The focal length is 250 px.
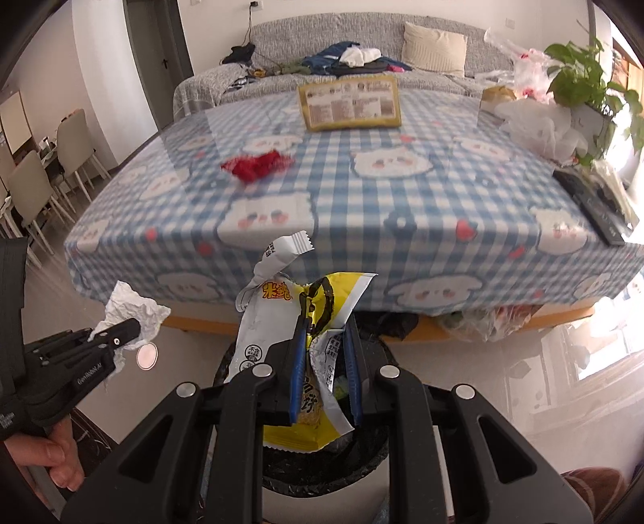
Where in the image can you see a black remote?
[592, 205]

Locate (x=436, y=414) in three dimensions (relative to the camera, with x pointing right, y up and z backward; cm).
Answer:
(3.3, -4.7, -6.1)

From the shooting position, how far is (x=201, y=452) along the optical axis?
4.8cm

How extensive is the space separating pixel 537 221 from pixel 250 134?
1.506ft

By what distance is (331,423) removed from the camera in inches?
3.51

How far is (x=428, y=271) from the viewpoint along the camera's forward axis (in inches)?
9.89

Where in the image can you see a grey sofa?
(322, 44)

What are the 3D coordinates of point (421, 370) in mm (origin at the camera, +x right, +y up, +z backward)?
(235, -271, -553)

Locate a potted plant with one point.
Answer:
(583, 76)

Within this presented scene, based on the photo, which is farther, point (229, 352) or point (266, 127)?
point (266, 127)

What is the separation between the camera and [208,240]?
23.8 cm

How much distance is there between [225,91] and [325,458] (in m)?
1.56

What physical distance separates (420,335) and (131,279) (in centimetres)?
53.5

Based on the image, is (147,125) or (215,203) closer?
(215,203)

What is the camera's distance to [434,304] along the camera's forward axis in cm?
30.9

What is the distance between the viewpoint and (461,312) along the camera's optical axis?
405 mm

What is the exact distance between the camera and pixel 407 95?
1.650 feet

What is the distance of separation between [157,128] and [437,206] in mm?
3490

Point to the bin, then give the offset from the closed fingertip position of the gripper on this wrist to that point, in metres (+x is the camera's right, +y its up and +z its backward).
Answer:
(362, 463), offset (0.044, -0.231, -0.120)

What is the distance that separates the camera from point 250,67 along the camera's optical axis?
4.173 feet

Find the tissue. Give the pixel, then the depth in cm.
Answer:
(134, 308), 16.8 cm

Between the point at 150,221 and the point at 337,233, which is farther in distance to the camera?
the point at 150,221
